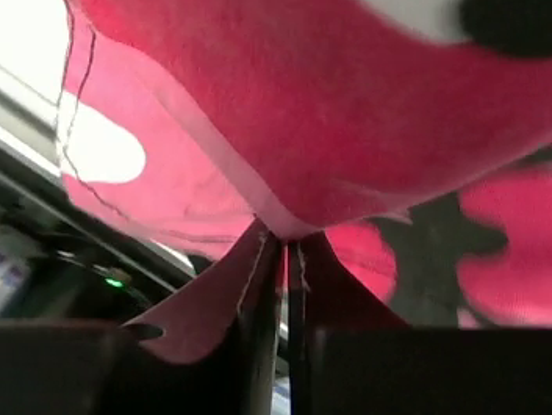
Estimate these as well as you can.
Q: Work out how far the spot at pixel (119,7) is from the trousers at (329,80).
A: About 0.059 m.
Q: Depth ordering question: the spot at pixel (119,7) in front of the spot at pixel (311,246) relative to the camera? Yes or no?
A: No.
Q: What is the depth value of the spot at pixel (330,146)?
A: Maybe 0.163 m.
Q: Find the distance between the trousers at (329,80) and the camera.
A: I'd estimate 0.154 m.
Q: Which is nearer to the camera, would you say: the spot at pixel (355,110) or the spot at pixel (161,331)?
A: The spot at pixel (161,331) is closer to the camera.
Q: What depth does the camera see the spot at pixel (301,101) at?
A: The spot at pixel (301,101) sits about 0.161 m away.
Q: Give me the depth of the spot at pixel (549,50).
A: Close to 0.127 m.
